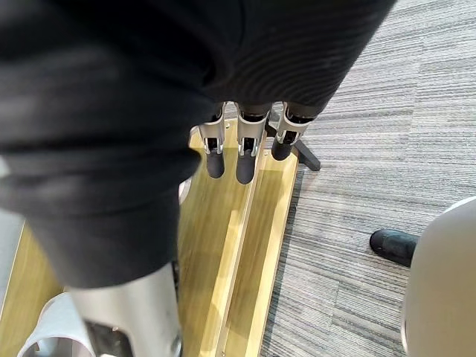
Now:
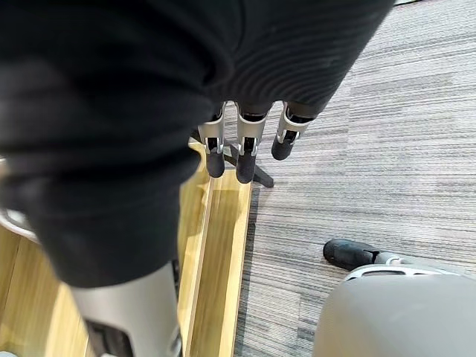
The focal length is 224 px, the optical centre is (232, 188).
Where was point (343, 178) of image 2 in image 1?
[401, 164]
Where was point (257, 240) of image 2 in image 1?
[297, 224]
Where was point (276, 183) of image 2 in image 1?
[323, 166]
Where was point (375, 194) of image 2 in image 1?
[438, 184]
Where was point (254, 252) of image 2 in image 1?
[293, 235]
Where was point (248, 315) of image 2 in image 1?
[281, 296]
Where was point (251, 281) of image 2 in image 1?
[286, 263]
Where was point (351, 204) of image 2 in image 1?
[408, 193]
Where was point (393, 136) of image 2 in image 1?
[466, 120]
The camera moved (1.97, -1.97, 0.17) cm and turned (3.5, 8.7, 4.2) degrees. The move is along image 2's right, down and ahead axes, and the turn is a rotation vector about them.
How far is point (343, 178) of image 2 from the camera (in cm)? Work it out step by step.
Same point in image 1: (401, 164)
Lens distortion: small
Without the rotation = (401, 164) rotated by (-3.5, -8.7, -4.2) degrees = (351, 169)
Disparity in y = 169 − 178 = -9 px, too small to triangulate
Estimated depth ≈ 53.3 cm
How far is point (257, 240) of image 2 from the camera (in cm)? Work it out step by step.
Same point in image 1: (297, 224)
Lens distortion: small
Without the rotation = (297, 224) rotated by (-3.5, -8.7, -4.2) degrees = (265, 233)
Disparity in x = 265 − 257 = 8 px, too small to triangulate
Estimated depth ≈ 60.5 cm
